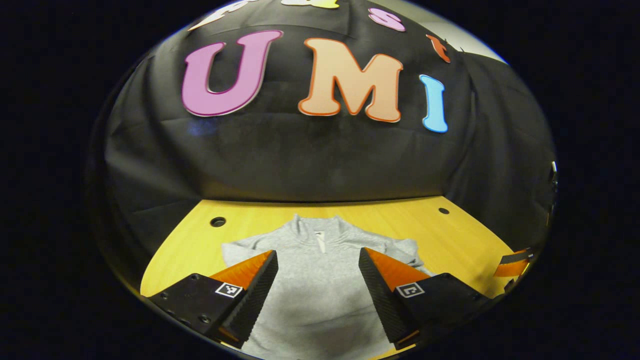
1. Estimate the distance from the camera to the spot at pixel 400,133. (in millimeters) Reply in plain English.
The picture puts the spot at pixel 400,133 at a depth of 466 millimetres.
2. Depth of the spot at pixel 228,134 from the viewer? (in millimeters) Reply in plain English.
The estimated depth of the spot at pixel 228,134 from the camera is 374 millimetres.
3. What's the range from the camera to the spot at pixel 440,153? (in millimeters) Reply in plain English.
The distance between the lens and the spot at pixel 440,153 is 497 millimetres.
